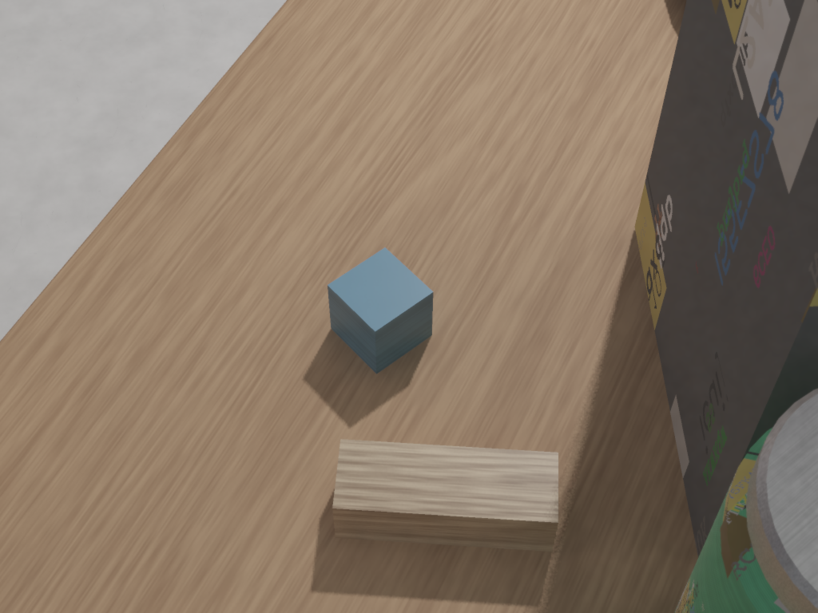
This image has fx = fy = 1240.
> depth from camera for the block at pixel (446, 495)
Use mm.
429 mm
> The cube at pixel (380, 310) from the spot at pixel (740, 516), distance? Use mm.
192 mm
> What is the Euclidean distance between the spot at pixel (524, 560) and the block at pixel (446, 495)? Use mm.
39 mm
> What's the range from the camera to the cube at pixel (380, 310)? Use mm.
469 mm
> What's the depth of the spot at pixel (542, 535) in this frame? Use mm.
432 mm
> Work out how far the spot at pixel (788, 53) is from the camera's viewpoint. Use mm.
328 mm
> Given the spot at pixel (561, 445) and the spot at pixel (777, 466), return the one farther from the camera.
the spot at pixel (561, 445)
